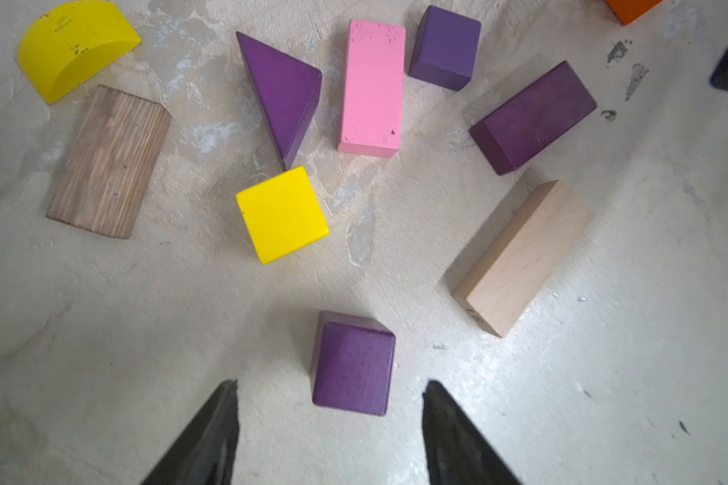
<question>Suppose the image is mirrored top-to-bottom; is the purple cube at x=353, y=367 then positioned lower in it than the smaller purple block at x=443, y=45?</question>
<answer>No.</answer>
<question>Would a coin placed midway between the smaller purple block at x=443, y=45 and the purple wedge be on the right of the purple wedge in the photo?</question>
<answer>Yes.</answer>
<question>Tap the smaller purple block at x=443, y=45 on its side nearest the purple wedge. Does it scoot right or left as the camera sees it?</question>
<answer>Right.</answer>
